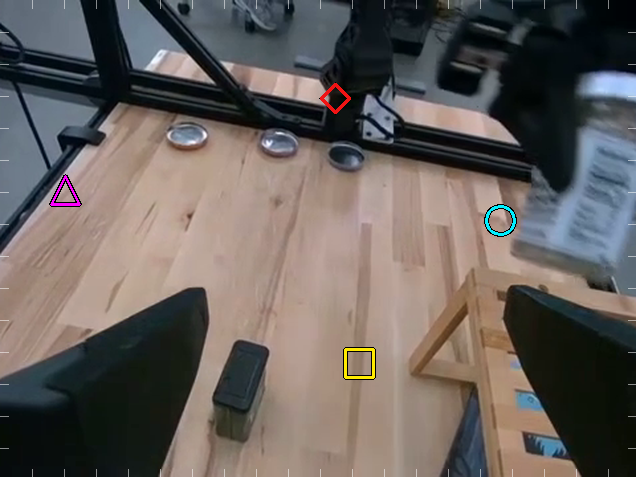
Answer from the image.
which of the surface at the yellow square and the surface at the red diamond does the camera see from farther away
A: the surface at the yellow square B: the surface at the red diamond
B
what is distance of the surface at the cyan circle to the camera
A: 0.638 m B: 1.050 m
A
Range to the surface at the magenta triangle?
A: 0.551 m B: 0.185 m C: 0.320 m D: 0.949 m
A
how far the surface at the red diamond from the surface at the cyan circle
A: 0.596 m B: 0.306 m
B
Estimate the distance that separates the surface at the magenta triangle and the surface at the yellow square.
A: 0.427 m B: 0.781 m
A
